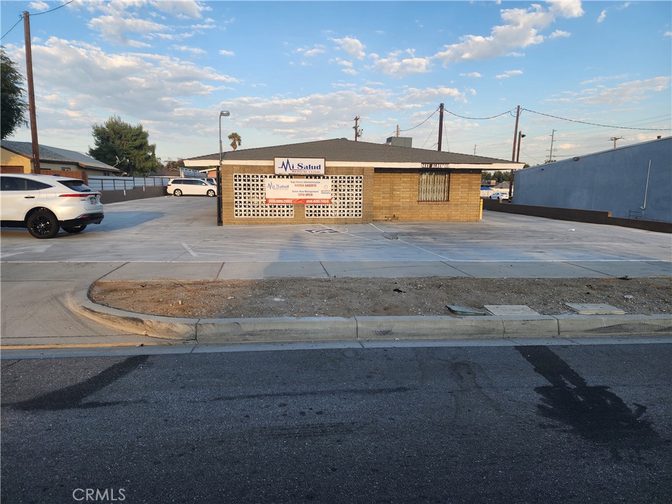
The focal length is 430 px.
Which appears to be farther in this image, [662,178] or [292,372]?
[662,178]

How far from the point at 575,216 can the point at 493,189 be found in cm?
4619

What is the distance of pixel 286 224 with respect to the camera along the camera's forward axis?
715 inches

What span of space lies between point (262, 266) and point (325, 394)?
5.45 meters

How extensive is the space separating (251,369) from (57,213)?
10651mm

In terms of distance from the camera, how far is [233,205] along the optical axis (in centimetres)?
1789

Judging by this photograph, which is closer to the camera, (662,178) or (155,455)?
(155,455)

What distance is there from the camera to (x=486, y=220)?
22359 mm

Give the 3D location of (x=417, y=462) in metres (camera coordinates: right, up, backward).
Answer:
(0.57, -1.48, -3.05)

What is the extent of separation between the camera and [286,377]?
14.4 feet

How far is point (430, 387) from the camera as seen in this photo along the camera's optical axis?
421 centimetres

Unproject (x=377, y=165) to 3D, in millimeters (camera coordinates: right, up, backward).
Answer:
(1760, 3702, -18594)

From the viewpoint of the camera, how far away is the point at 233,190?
17812mm

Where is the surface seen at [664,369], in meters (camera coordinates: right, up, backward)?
(3.59, -1.29, -4.73)

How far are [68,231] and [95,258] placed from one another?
17.6ft

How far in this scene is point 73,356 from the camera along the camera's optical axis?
480 centimetres

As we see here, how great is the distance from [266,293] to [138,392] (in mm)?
3011

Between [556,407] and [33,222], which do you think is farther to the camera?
[33,222]

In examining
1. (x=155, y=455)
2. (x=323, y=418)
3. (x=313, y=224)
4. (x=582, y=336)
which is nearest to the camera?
(x=155, y=455)

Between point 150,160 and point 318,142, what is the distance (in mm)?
47177

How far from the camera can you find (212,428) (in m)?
3.43

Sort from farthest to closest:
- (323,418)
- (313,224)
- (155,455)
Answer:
(313,224) > (323,418) > (155,455)

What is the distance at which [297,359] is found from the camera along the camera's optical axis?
486cm
